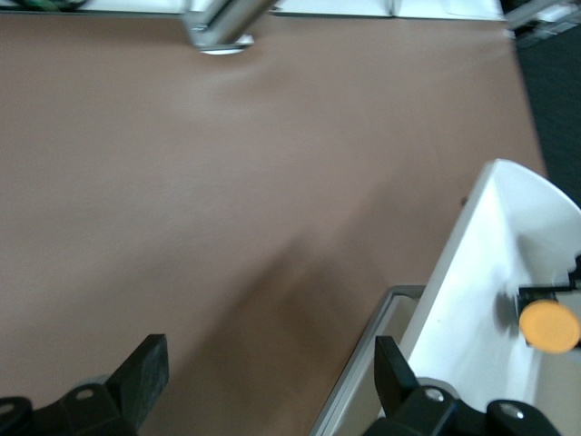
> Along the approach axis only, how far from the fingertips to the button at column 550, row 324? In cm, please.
14.5
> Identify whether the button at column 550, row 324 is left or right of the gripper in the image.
right
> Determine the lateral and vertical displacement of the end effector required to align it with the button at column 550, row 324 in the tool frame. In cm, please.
right: 24.0 / down: 4.2
